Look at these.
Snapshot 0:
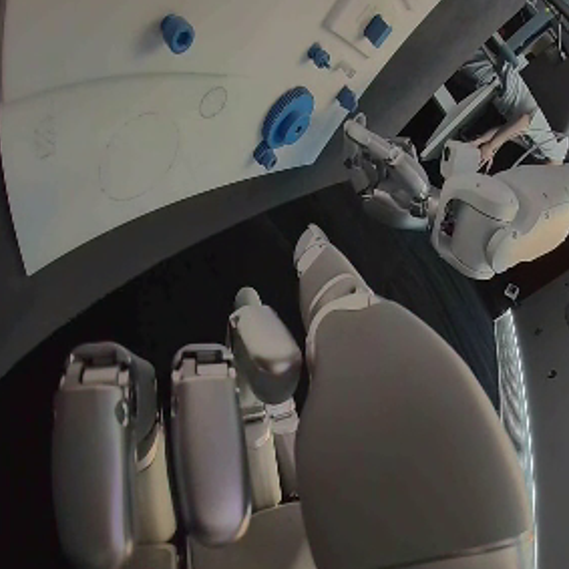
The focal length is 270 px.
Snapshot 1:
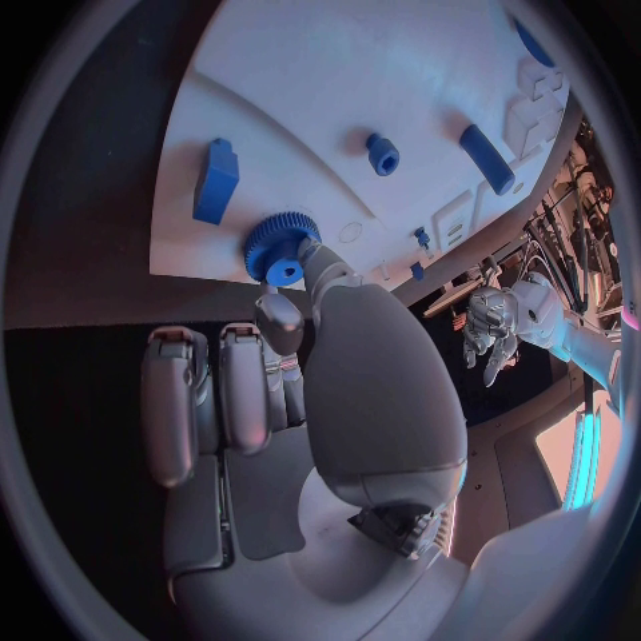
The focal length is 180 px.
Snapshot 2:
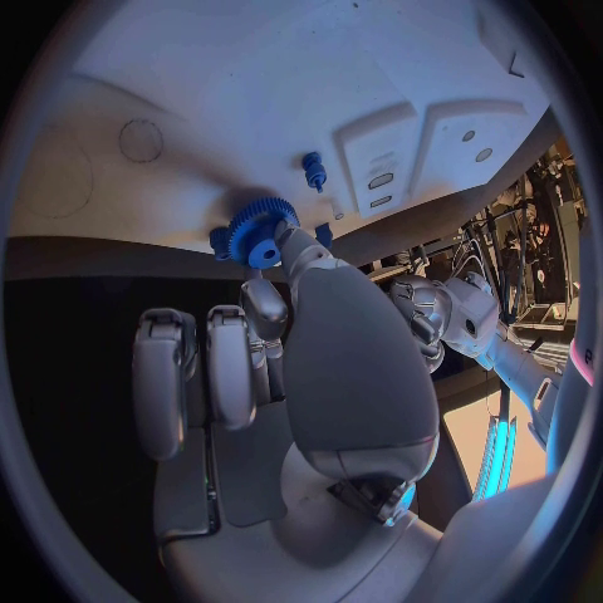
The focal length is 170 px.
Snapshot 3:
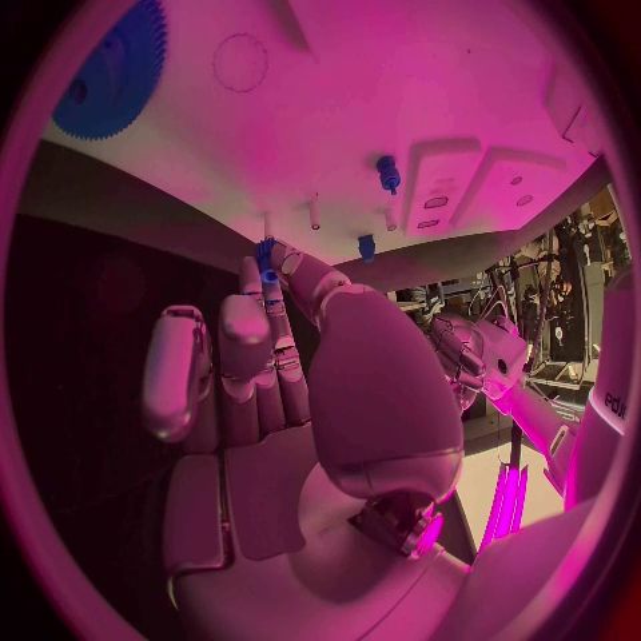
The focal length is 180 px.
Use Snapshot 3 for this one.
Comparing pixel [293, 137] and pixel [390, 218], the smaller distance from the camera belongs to pixel [293, 137].
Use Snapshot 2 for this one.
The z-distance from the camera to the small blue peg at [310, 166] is 97 mm.
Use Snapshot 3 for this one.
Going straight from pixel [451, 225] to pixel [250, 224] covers 230 mm.
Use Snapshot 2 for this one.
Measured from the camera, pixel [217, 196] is 105 mm away.
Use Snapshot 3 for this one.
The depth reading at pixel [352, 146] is 90 mm.
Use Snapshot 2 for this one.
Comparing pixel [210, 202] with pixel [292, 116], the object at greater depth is pixel [210, 202].
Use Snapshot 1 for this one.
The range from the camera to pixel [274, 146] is 69 mm.
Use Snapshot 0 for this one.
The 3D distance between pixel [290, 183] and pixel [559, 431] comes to 1800 mm.
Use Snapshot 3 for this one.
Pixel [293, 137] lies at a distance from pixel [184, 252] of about 166 mm.
